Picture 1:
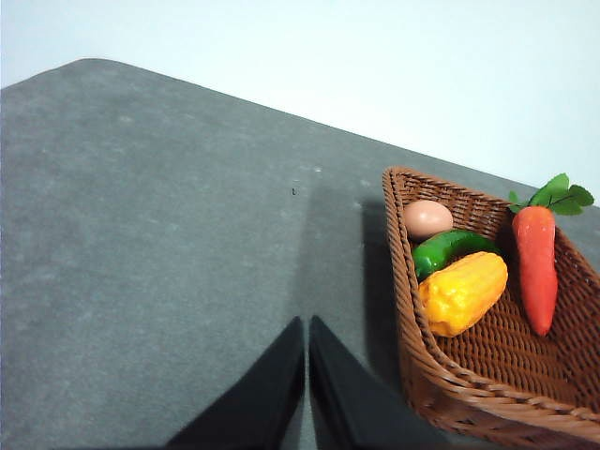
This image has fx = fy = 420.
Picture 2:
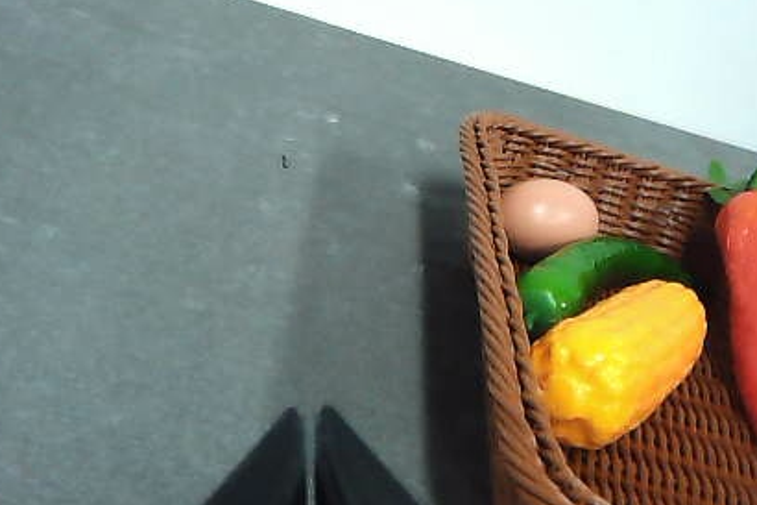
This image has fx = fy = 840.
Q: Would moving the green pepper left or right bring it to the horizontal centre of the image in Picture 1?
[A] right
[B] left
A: [B] left
